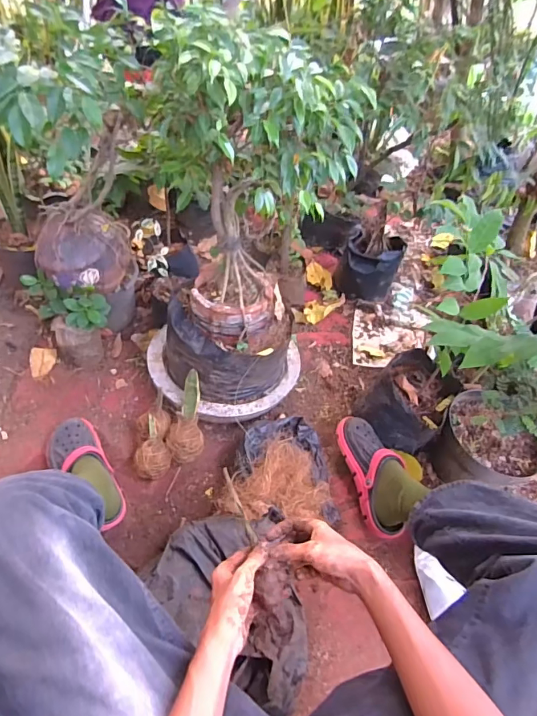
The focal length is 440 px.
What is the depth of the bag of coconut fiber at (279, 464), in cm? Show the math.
Edge pixels: (233, 470), (328, 471)
True size ≈ 20.0 cm
Apparent size = √((328 - 233)² + (471 - 470)²) = 95 px
Depth = focal length · true size / apparent size = 440 · 20.0 / 95 = 92.6 cm
